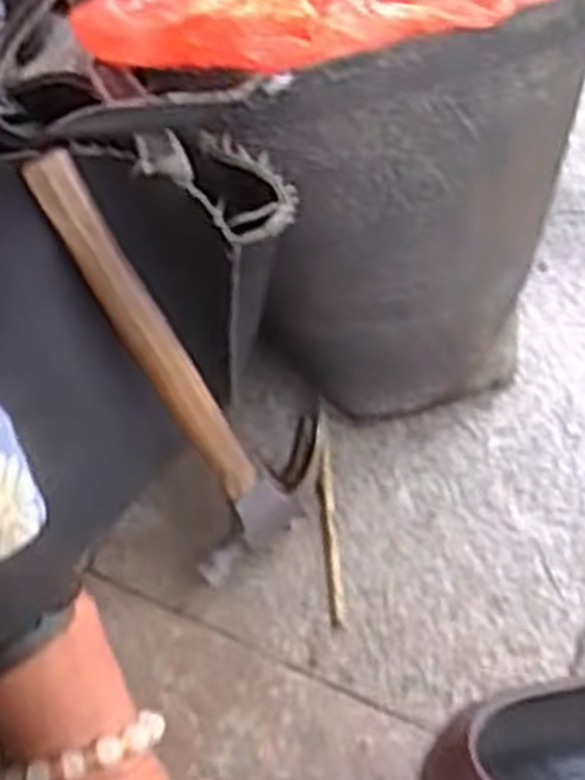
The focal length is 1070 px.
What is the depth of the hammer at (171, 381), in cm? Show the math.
Opposite edges: (62, 149), (248, 553)
True size across the view ≈ 25.6 cm
Size in pixels = √((248 - 62)² + (553 - 149)²) = 445 px
Depth = focal length × true size / size in pixels = 1070 × 25.6 / 445 = 61.6 cm
